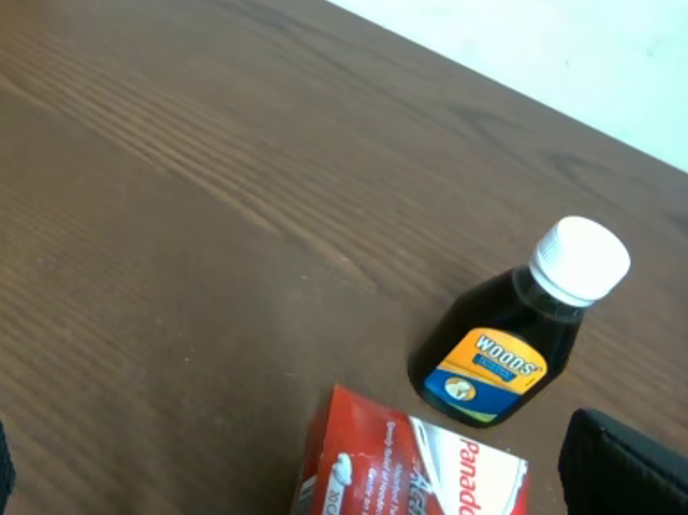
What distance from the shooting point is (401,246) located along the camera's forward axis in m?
0.37

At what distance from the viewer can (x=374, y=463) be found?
8.80 inches

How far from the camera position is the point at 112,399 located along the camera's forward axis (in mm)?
236

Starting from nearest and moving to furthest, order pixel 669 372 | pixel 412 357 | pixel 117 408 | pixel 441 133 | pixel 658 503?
pixel 658 503 → pixel 117 408 → pixel 412 357 → pixel 669 372 → pixel 441 133

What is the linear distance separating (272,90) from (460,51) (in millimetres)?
242

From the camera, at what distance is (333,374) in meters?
0.29

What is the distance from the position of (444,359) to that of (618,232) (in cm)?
26.5

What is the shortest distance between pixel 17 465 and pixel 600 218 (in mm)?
434

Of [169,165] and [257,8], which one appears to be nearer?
[169,165]

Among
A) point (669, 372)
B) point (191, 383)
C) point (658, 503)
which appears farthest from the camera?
point (669, 372)

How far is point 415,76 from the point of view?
21.53 inches

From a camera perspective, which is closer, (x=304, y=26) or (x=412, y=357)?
(x=412, y=357)

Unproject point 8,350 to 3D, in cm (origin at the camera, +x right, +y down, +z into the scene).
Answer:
(-14.2, 4.0, 23.2)

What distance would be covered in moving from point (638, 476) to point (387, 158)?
366 millimetres

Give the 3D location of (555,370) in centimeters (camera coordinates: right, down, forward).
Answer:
(8.8, 4.8, 26.1)

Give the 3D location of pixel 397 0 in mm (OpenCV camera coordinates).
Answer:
(52, -257, 584)

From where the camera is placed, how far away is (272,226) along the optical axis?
0.34 metres

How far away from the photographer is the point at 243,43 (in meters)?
0.48

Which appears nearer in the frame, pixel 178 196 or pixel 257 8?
pixel 178 196

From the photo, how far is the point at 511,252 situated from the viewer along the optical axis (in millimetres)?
407

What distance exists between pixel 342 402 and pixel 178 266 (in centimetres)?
11.4

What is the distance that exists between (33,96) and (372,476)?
0.30m

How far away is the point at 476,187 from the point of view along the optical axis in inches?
17.62
